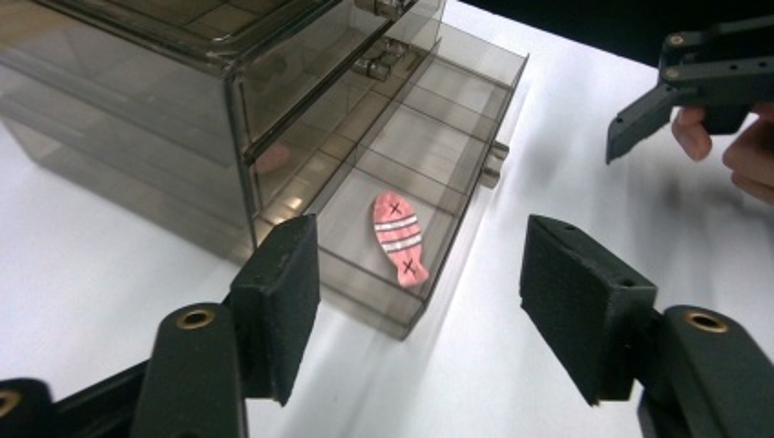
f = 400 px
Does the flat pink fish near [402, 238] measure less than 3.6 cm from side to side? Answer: Yes.
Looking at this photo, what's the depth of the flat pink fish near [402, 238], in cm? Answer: About 19.8 cm.
